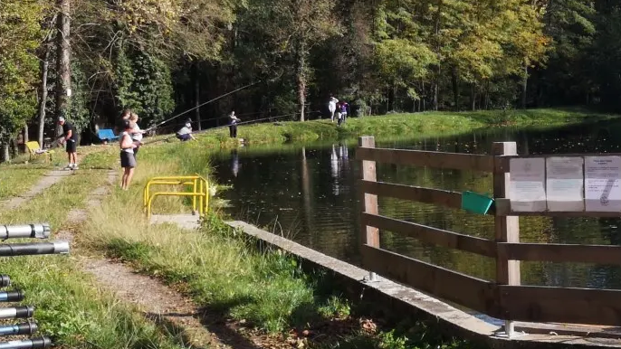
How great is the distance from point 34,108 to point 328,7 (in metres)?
23.6

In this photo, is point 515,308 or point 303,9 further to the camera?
point 303,9

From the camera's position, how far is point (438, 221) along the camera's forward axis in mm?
18042

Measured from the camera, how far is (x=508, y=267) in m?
6.62

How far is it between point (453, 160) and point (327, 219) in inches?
431

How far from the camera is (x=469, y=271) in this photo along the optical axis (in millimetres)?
12705

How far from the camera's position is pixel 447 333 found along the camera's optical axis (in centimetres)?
706

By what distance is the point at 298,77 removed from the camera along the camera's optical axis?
54267mm

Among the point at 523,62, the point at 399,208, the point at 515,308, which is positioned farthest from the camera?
the point at 523,62

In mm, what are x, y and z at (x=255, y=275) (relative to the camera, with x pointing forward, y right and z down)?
(9932, -570, 1053)

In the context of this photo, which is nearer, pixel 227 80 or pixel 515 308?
pixel 515 308

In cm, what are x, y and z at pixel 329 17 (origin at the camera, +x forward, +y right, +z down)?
(5361, 106, -893)

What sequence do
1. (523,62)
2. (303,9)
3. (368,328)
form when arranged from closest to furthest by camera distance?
1. (368,328)
2. (303,9)
3. (523,62)

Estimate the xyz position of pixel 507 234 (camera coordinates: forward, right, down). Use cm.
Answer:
(665, 139, 42)

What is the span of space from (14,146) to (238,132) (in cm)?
1496

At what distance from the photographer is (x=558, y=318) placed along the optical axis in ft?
21.0

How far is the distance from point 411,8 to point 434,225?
47357 millimetres

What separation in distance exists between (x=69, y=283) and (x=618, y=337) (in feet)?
16.4

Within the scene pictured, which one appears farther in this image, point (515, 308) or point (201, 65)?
point (201, 65)

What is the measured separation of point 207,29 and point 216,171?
47.9 feet

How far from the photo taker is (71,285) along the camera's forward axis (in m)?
8.80

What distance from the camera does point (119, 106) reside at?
157ft

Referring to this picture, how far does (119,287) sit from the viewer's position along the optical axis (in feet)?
32.2
